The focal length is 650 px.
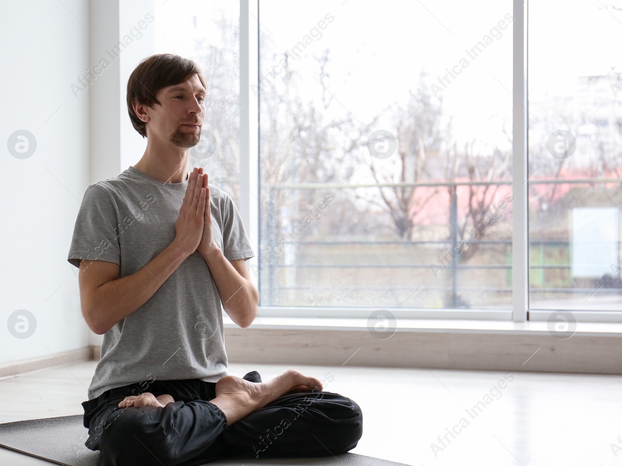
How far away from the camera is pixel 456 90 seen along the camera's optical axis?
11.5 ft

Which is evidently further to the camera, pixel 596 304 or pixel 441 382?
pixel 596 304

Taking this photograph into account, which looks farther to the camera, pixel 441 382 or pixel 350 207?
pixel 350 207

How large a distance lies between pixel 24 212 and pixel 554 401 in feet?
7.70

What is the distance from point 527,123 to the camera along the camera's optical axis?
341cm

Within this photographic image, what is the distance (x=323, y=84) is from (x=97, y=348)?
6.15ft

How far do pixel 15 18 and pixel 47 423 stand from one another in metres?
1.83

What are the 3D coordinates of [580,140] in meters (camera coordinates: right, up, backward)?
(1.37, 0.47, -3.39)

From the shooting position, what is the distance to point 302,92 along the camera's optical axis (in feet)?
12.2

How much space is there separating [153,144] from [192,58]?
2.21m

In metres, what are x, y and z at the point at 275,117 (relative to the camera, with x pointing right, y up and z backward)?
(-0.21, 0.66, -3.76)

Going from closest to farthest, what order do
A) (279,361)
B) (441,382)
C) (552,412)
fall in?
(552,412) < (441,382) < (279,361)

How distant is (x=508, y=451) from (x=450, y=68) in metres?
2.27

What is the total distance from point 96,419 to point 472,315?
90.6 inches

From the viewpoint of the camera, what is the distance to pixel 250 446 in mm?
1705

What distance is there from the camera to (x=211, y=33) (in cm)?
379

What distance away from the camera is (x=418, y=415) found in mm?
2203

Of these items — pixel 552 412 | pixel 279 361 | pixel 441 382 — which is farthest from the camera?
pixel 279 361

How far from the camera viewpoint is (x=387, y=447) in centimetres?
185

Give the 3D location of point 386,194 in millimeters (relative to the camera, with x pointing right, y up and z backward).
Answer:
(412, 213, -3613)

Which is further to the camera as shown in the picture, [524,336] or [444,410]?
[524,336]

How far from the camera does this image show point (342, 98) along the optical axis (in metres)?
3.65

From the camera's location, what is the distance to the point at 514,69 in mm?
3357
